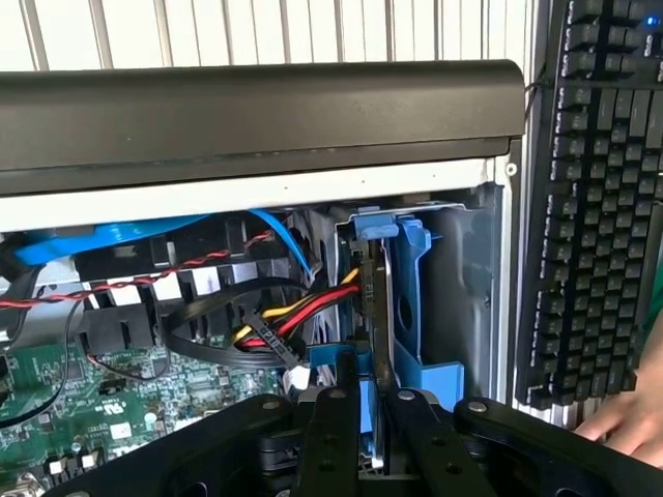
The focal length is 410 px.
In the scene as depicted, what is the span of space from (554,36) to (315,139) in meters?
0.29

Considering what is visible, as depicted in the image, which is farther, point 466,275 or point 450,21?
point 450,21

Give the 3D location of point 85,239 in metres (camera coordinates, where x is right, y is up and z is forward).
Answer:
(-0.086, 0.005, 0.141)

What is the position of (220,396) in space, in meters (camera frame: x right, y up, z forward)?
(-0.087, -0.112, 0.317)

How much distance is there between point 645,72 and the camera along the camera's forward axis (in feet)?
1.09

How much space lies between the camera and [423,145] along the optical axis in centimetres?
15.2

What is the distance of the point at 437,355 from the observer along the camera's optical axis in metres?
0.25

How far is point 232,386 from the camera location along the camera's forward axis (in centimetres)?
31.8

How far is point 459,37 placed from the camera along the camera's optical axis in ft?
1.05

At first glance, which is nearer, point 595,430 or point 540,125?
point 540,125

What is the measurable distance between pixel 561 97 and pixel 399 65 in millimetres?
240

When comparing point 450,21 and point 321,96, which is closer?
point 321,96

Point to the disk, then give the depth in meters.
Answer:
(380, 311), 0.179 meters

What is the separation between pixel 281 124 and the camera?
139 millimetres

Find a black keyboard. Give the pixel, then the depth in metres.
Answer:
(601,206), 0.343 metres

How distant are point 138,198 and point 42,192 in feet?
0.09

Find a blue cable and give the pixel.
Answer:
[114,237]

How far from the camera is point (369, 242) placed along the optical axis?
6.88 inches

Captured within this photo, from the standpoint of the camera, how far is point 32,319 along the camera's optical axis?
0.939ft

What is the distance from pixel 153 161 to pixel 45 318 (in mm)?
227
